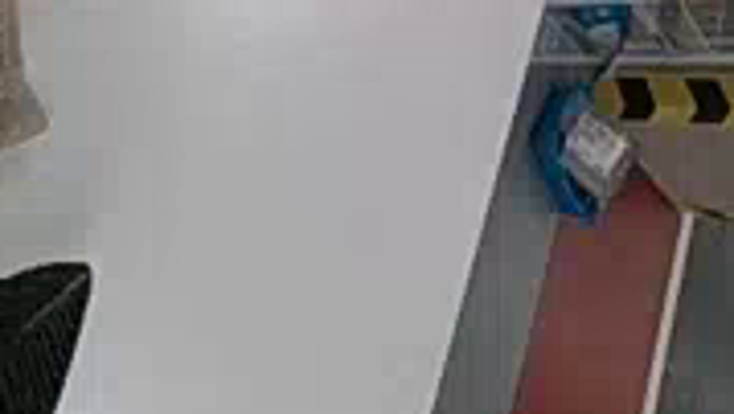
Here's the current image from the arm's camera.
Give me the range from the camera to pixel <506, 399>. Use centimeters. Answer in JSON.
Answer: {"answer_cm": 219.0}
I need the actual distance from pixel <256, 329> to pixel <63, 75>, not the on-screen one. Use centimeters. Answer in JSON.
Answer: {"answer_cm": 11.3}
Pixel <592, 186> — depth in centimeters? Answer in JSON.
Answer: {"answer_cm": 210.5}
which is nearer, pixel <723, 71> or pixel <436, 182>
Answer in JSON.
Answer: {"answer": "pixel <436, 182>"}
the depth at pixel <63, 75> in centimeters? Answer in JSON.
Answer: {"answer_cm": 24.8}
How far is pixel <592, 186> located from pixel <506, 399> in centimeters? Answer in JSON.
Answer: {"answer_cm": 55.4}
